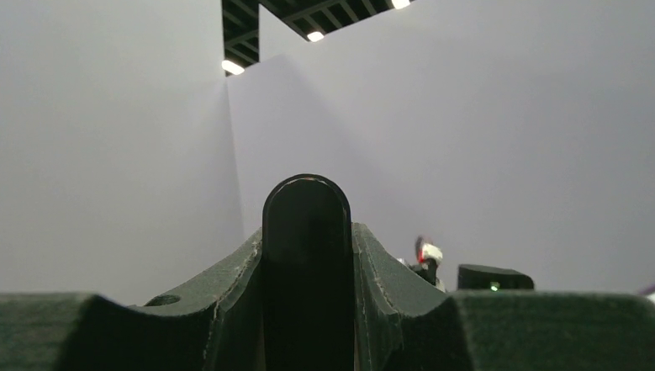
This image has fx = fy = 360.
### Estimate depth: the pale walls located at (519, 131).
I'd say 67.5 centimeters.

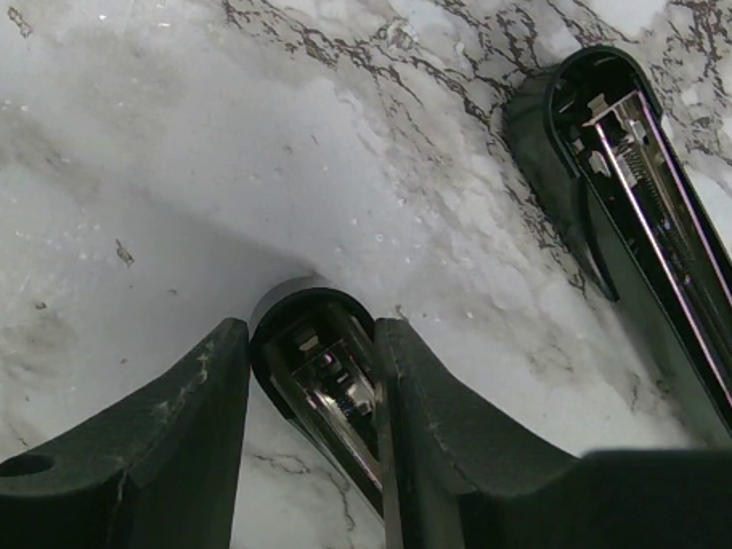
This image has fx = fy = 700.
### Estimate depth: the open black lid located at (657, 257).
I'd say 16.2 centimeters.

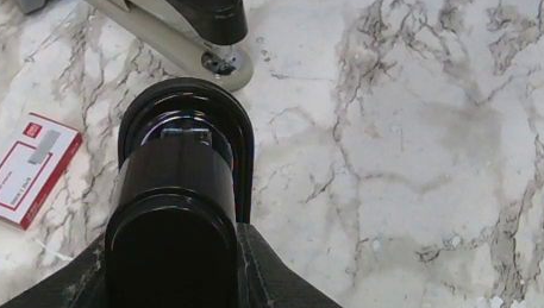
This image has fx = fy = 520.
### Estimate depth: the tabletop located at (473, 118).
I'd say 35.1 centimeters.

